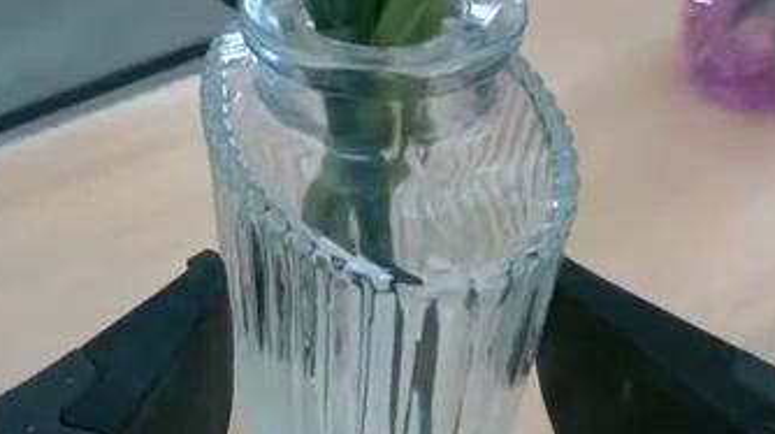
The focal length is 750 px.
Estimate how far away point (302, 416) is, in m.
0.11
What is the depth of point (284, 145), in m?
0.09
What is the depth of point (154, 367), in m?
0.07
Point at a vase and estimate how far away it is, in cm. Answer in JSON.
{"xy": [393, 221], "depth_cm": 9.3}
